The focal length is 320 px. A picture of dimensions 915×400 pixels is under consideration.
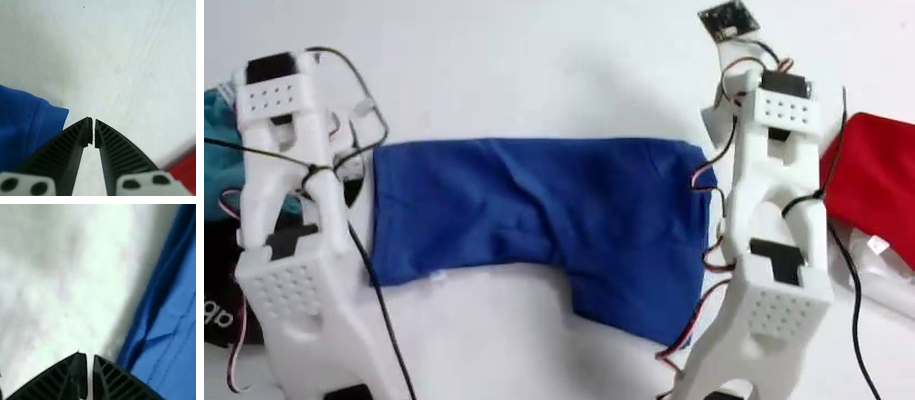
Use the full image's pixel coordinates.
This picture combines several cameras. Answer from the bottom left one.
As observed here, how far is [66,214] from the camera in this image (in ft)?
0.414

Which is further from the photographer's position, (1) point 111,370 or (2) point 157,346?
(2) point 157,346

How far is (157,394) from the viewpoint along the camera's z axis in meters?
0.104

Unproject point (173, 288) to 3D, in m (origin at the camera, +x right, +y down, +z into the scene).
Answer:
(0.032, -0.006, 0.134)

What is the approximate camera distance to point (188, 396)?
0.176m

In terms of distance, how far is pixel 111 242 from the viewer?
0.132 meters

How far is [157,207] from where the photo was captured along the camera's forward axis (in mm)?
124

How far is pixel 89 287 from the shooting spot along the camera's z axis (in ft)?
0.476

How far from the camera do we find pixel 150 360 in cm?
15.3

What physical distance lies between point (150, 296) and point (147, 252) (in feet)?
0.063

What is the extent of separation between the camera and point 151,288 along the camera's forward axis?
139 millimetres

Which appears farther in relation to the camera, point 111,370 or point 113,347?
point 113,347

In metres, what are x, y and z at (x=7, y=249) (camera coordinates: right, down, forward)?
(-0.038, -0.022, 0.135)

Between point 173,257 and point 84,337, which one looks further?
point 84,337

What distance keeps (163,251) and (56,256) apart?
0.147 feet

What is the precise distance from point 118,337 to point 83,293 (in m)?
0.032

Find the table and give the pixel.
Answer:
(53, 256)

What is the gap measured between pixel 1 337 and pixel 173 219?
0.100m
